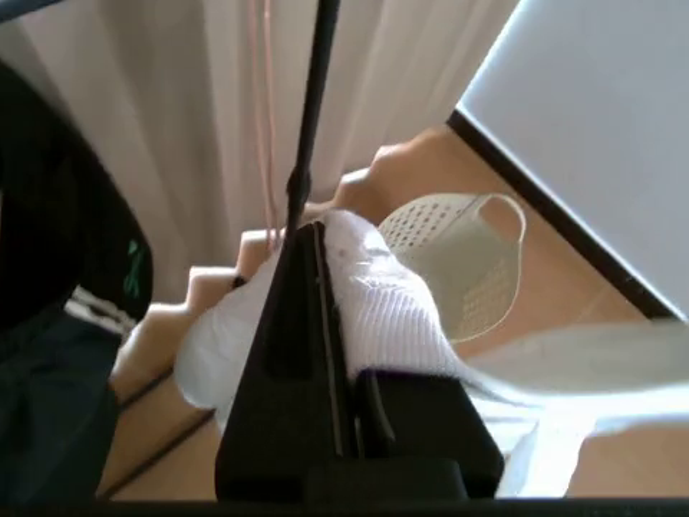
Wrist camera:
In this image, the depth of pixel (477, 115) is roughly 5.7 ft.
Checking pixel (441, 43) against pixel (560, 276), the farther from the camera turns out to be pixel (560, 276).
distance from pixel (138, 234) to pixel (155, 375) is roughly 2.2 ft
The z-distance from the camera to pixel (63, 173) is 1.5 ft.
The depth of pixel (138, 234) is 2.4 ft.
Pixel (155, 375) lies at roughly 4.2 ft from the camera.
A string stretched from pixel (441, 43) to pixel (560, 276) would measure 2.9 ft.
